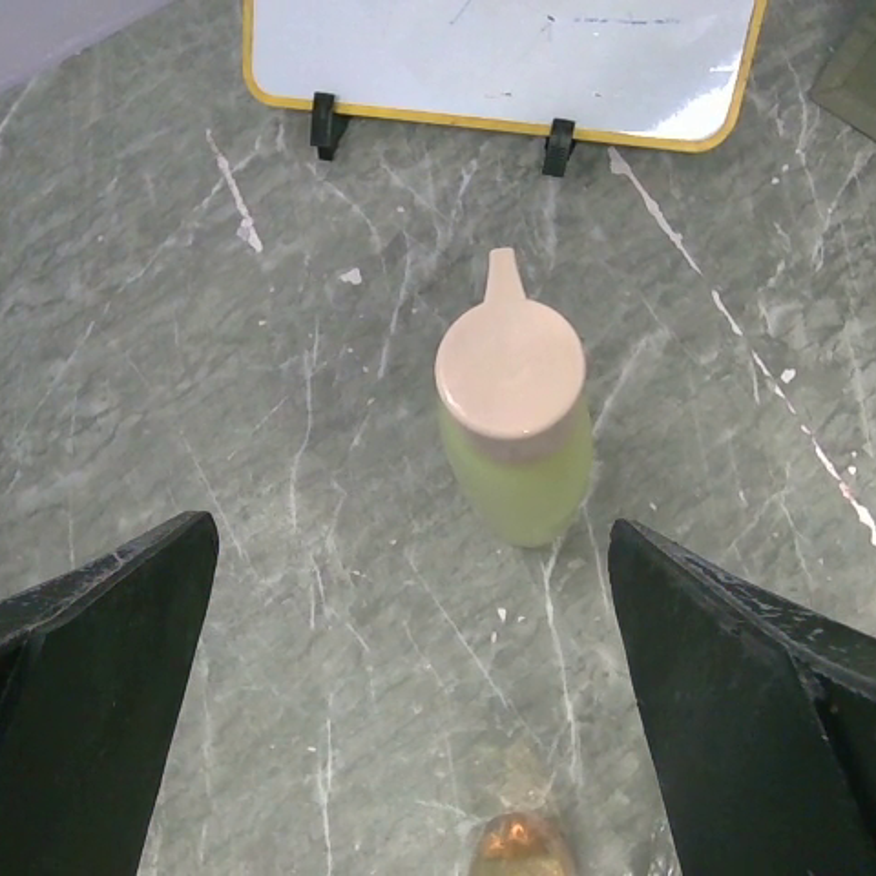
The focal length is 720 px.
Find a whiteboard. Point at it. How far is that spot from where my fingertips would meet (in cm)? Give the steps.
Where the fingertips would meet: at (422, 533), depth ≈ 14.9 cm
Whiteboard: at (643, 72), depth ≈ 40.1 cm
Forward = object depth - fingertip depth = 40.1 - 14.9 = 25.2 cm
Right of the fingertips ≈ 12.7 cm
Down from the fingertips ≈ -22.8 cm
Straight-line distance = √(forward² + right² + down²) = √(25.2² + 12.7² + (-22.8)²) = 36.3 cm
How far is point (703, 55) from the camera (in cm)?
39.1
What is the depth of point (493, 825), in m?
0.33
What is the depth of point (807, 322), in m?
0.40
